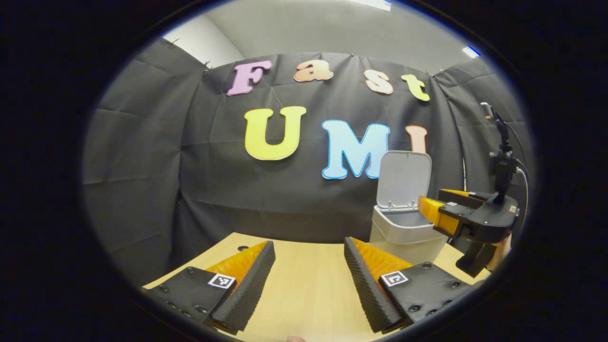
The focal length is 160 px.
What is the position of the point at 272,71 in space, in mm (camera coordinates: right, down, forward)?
(-214, -769, 762)

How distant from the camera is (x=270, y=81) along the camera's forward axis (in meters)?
0.76

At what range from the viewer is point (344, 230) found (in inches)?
28.43

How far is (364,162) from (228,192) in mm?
739

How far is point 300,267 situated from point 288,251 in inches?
5.59

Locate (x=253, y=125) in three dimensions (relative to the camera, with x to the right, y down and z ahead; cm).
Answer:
(-28.1, -30.4, 75.5)

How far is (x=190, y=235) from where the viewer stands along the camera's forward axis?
0.77 metres

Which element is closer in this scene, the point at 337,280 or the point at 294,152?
the point at 337,280

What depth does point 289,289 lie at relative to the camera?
1.180 ft

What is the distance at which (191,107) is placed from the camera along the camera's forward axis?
783 mm

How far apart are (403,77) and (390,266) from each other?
122.5 centimetres

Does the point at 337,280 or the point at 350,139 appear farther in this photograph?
the point at 350,139

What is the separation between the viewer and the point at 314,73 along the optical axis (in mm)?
749

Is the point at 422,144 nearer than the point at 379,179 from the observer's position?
No

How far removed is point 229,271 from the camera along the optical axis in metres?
0.08

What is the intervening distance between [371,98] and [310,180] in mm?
646

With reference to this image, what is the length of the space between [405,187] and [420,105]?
2.417 ft

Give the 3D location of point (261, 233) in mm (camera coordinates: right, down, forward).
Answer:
(-238, 365, 750)

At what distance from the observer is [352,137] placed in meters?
0.71

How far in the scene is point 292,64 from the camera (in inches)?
29.87

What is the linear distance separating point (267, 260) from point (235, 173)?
73.4 cm
